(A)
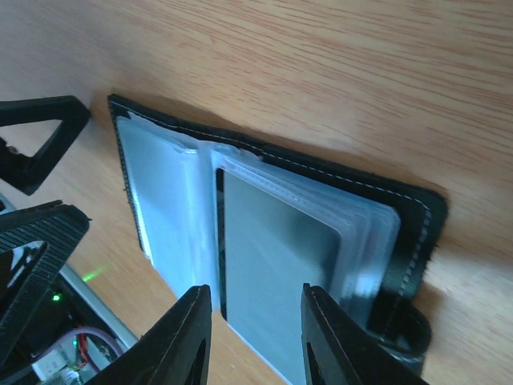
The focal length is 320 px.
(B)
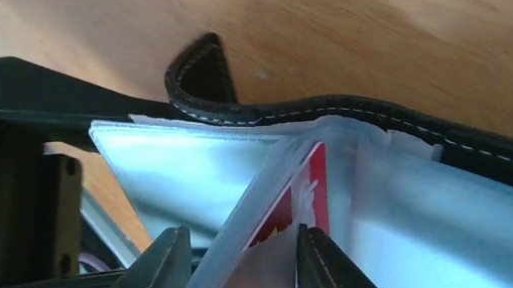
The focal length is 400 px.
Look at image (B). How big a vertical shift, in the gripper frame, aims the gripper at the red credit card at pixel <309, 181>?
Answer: up 16 millimetres
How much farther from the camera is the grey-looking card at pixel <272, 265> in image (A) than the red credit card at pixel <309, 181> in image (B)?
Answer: 21 millimetres
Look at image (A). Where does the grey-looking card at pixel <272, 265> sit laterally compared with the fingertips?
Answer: right 6 millimetres
